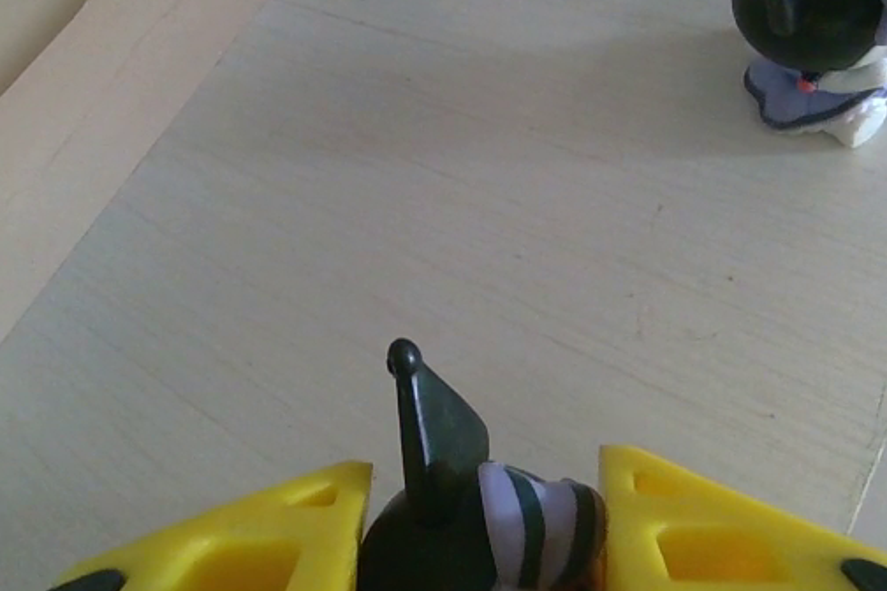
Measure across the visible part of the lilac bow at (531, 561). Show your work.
Physical size ≈ 1.1 cm
Opposite edges: (495, 561), (595, 561)
Apparent size = 595 − 495 = 100 px
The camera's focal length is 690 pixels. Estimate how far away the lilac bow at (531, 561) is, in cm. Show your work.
Distance from the camera = focal length × physical size ÷ apparent size = 690 × 1.1 ÷ 100 = 7.6 cm
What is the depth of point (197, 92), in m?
0.210
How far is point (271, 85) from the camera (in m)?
0.201
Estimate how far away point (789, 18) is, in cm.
11.0
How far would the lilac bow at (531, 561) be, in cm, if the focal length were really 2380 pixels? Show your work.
Distance from the camera = focal length × physical size ÷ apparent size = 2380 × 1.1 ÷ 100 = 26.2 cm
